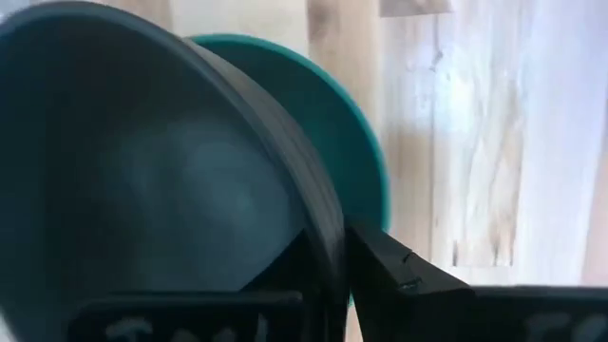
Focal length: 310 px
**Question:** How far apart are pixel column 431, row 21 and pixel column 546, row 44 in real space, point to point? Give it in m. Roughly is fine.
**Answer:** 0.07 m

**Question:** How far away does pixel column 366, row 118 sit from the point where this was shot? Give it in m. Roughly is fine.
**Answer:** 0.20 m

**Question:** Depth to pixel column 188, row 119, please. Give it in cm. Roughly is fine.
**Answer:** 12 cm

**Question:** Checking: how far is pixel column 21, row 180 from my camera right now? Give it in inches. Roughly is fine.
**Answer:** 5 in

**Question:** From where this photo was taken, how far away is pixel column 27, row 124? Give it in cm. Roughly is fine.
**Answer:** 11 cm

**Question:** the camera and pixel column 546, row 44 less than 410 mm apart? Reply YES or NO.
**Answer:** YES

